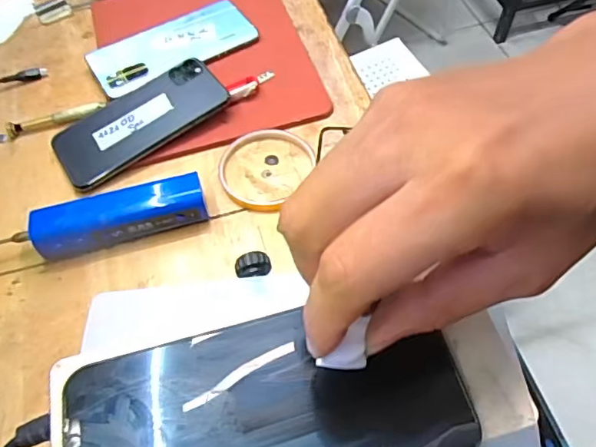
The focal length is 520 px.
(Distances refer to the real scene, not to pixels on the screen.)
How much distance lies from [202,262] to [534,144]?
11.87 inches

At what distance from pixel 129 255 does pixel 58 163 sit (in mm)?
118

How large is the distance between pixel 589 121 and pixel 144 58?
44.1 cm

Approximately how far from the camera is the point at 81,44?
54.2 centimetres

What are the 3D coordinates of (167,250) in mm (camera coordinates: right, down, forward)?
(-103, 21, 410)

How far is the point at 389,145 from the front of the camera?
155mm

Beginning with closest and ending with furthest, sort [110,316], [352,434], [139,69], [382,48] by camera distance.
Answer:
1. [352,434]
2. [110,316]
3. [139,69]
4. [382,48]

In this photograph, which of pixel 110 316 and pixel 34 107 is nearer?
pixel 110 316

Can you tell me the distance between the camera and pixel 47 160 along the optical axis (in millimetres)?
456

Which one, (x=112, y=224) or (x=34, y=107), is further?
(x=34, y=107)

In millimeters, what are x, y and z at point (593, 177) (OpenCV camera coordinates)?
(85, -13, 150)

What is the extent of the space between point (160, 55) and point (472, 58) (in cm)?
129.1

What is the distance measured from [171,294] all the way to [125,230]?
0.174m

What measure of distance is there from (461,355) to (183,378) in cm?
11.7

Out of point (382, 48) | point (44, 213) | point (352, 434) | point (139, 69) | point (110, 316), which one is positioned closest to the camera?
point (352, 434)

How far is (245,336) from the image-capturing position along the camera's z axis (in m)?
0.225

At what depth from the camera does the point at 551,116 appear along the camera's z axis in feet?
0.492

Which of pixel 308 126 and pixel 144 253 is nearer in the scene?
pixel 144 253

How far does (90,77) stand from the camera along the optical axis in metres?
0.507

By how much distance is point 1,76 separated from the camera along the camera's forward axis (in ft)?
1.685

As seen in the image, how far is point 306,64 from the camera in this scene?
0.518 metres

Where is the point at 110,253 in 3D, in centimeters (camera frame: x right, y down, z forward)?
(-14.7, 2.4, 40.9)

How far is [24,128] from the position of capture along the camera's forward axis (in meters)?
0.473
